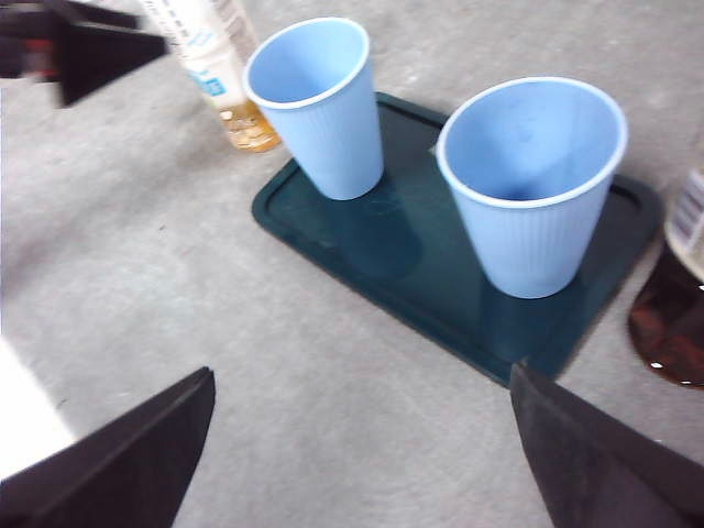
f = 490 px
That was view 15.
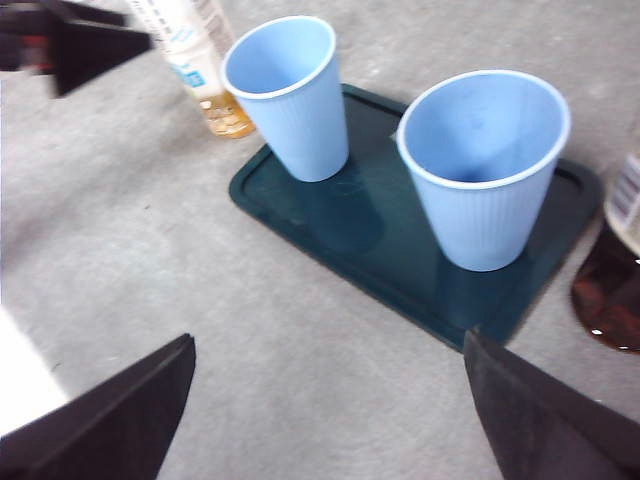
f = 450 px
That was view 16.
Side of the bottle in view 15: left.
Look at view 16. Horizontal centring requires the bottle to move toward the right.
